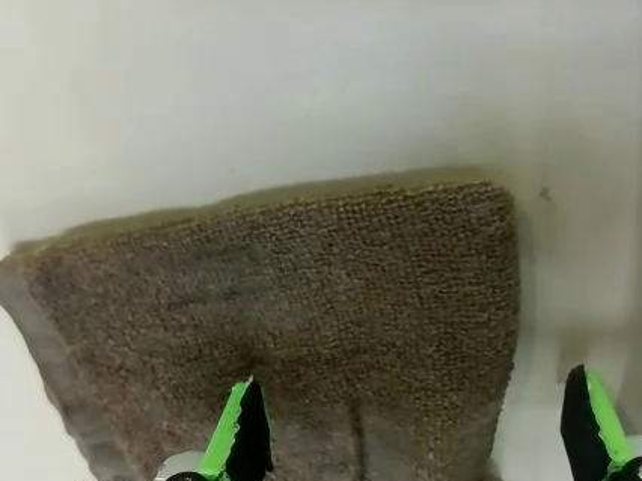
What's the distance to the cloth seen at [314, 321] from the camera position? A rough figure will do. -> ~15 cm
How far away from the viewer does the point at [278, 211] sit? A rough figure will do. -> ~14 cm
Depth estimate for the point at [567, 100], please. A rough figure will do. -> ~12 cm
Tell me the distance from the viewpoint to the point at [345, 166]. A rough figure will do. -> ~13 cm
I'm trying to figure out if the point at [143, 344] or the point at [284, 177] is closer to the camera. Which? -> The point at [284, 177]
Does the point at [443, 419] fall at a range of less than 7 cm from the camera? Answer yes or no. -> No
